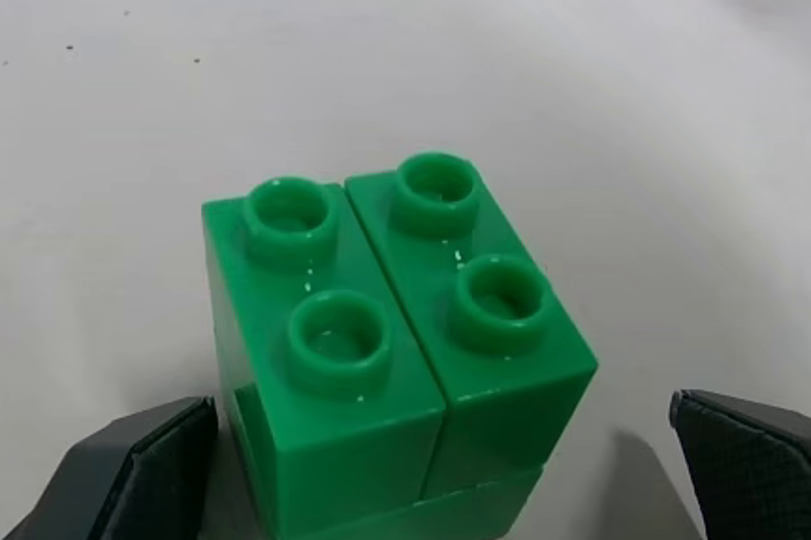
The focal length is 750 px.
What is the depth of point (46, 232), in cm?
12.1
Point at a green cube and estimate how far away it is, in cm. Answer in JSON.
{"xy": [514, 365], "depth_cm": 7.6}
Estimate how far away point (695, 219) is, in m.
0.141
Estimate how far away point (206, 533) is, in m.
0.097
